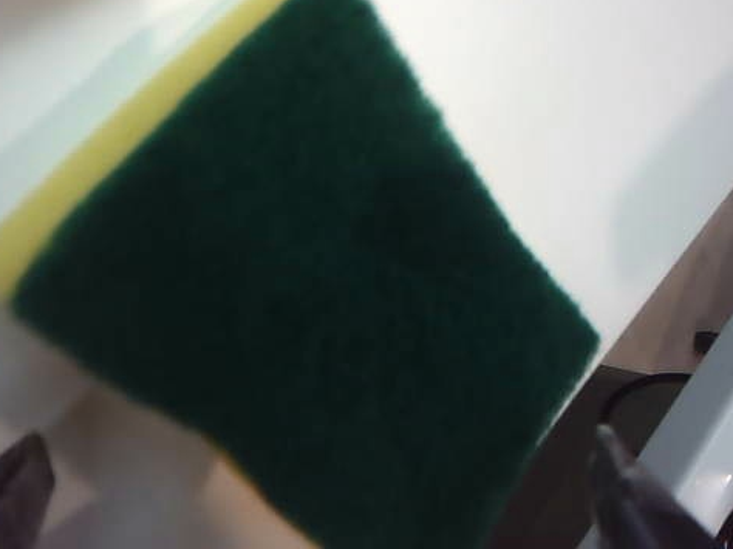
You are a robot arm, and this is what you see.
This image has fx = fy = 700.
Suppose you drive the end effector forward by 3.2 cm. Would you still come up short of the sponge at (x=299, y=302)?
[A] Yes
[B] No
[B] No
